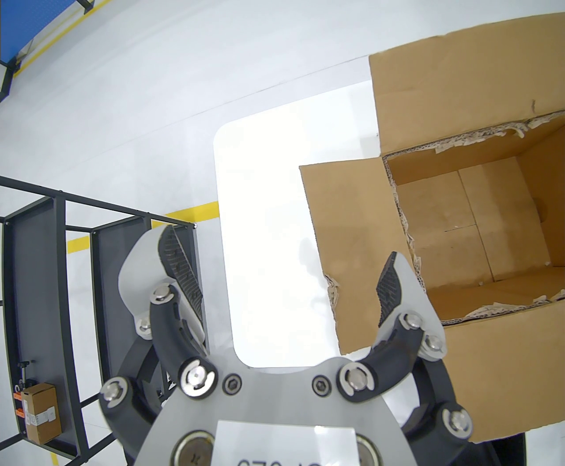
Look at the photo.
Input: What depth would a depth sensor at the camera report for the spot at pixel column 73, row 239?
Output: ~152.0 cm
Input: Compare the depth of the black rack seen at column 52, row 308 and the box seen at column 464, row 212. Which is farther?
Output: The black rack
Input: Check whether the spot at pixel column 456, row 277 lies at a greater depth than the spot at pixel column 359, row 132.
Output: No
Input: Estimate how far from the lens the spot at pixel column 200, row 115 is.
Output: ~132.7 cm
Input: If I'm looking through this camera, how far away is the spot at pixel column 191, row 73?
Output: ~138.7 cm
